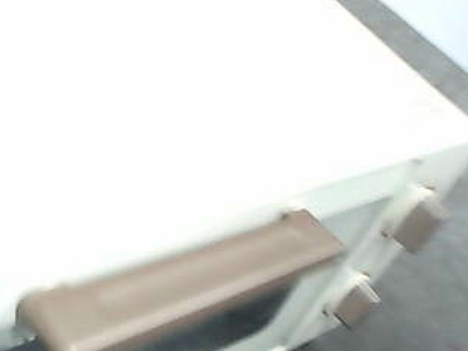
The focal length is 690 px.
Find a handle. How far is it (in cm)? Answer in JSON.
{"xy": [87, 323], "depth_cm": 21.5}
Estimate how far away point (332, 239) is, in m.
0.285
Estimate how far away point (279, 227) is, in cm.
28.0
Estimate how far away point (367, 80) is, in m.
0.371
